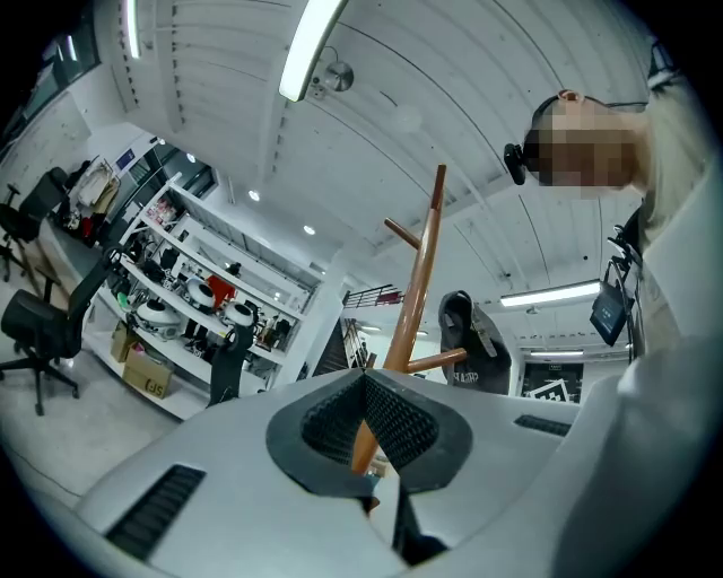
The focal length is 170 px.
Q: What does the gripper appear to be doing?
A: Reaching for or gripping a wooden stand
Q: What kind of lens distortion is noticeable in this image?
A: Fisheye, with curved lines and dark corners
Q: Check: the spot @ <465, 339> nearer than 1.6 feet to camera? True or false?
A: True
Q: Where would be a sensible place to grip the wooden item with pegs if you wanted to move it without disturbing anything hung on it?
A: Its central upright post
